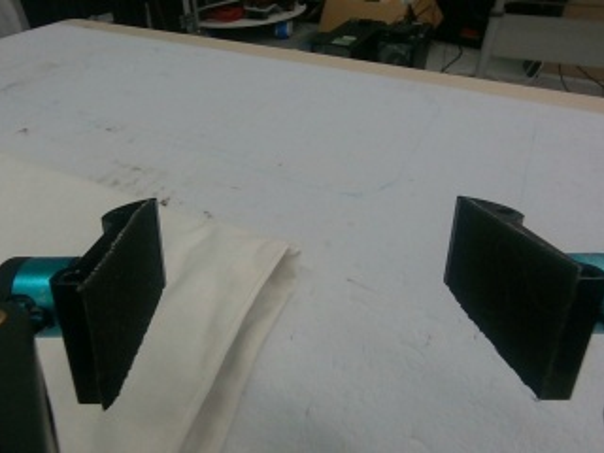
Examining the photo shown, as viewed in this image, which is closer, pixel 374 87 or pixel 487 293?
pixel 487 293

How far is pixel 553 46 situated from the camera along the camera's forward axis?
150.2 cm

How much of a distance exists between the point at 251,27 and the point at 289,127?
2.738 meters

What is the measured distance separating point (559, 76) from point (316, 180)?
2.283 m

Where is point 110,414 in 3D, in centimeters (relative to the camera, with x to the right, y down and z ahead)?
(-7.1, 6.9, 14.5)

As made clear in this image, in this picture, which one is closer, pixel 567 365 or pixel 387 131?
pixel 567 365

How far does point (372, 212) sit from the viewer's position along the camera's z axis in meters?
0.245

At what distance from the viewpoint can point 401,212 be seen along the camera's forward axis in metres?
0.245

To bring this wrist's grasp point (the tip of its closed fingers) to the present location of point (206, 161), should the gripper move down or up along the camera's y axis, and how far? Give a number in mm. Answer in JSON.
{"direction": "up", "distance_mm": 53}

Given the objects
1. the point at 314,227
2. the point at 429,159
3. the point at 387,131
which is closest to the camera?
the point at 314,227

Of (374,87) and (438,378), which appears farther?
(374,87)

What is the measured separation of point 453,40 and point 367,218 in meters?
2.488

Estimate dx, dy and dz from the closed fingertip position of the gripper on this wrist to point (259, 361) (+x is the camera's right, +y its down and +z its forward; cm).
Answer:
(-1.6, 4.8, 5.3)

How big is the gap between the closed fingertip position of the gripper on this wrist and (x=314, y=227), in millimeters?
121

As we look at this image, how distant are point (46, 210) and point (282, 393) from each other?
0.606 ft

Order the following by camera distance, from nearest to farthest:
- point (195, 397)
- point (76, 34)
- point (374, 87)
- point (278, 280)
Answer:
1. point (195, 397)
2. point (278, 280)
3. point (374, 87)
4. point (76, 34)

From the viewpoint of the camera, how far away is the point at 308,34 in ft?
8.868

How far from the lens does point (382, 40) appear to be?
165.3cm

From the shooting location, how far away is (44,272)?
7.2 cm

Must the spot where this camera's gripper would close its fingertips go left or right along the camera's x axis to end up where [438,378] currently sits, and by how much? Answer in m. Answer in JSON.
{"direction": "right", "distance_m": 0.055}

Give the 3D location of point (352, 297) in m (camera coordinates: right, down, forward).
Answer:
(0.023, 0.033, 0.195)

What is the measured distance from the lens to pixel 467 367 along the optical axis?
17.0 centimetres

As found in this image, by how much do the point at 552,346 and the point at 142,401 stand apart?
13.4 centimetres

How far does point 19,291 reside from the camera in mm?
69

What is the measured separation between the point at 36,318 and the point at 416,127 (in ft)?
1.002

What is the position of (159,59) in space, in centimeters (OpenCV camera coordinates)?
(-16.5, -19.4, 46.0)

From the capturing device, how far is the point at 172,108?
1.164ft
